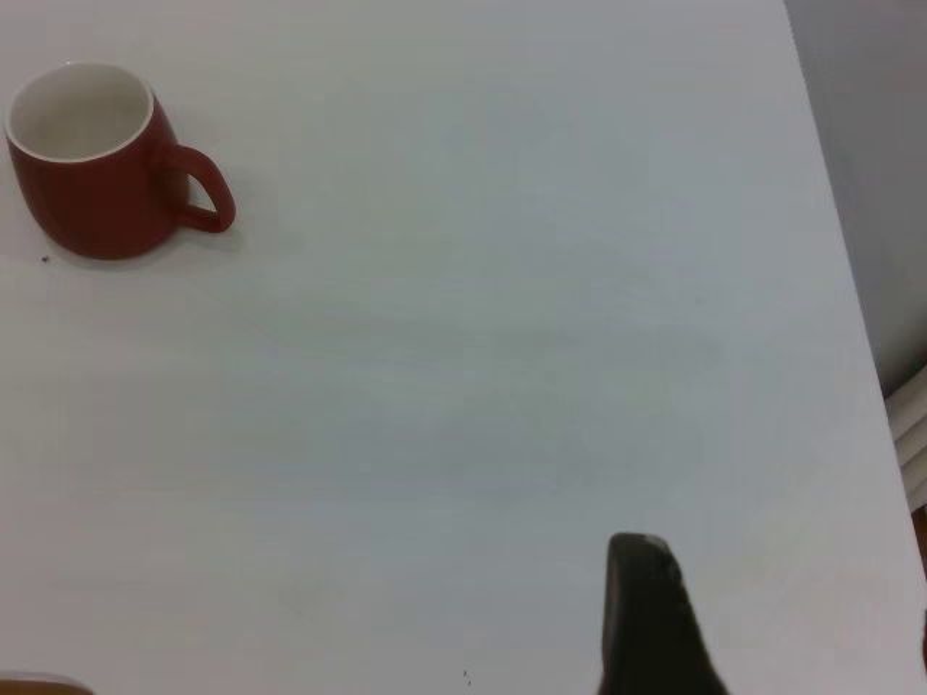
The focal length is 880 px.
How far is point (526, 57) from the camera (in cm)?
66.4
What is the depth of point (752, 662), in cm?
45.1
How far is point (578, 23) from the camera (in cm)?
68.5
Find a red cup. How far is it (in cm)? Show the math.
Position in the image: (94, 167)
Opposite edges: (83, 64), (146, 252)
Size in pixels = sqrt((146 - 83)**2 + (252 - 64)**2) = 198 px
Real size ~ 11.1 cm
Distance = focal length * real size / size in pixels = 880 * 11.1 / 198 = 49.3 cm
